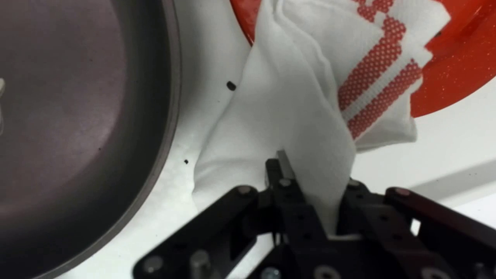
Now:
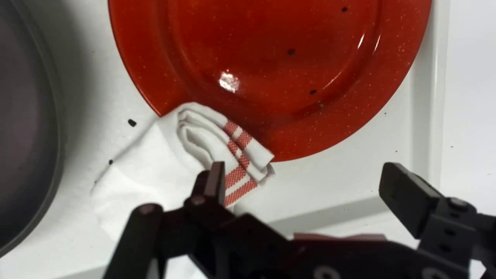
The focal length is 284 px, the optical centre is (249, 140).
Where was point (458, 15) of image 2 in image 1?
out of view
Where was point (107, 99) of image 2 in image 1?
[205, 55]
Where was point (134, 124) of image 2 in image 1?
[232, 87]
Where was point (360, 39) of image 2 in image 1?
out of view
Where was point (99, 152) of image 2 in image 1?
[193, 123]
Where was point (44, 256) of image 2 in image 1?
[126, 258]
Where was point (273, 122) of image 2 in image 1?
hidden
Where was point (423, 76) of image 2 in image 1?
out of view
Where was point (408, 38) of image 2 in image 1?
out of view
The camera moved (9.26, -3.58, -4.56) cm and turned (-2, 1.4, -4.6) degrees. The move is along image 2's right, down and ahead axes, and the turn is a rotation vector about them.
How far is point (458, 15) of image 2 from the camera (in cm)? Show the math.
Match in image 1: out of view, so can't triangulate
Depth ≈ 26.8 cm
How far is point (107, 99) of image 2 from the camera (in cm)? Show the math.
Match in image 1: (205, 55)
Lens distortion: small
Corrected for the turn = (205, 55) rotated by (2, -1.4, 4.6) degrees = (205, 40)
Disparity in x = 205 - 107 = 98 px
Pixels from centre = 205 - 249 = -44 px
Depth = (focal length × move right - pixels from centre × move ahead) / disparity = (284 × 9.26 - (-44) × (-4.56)) / 98 = (2629.84 - 200.64) / 98 = 2429.2 / 98 = 24.8 cm
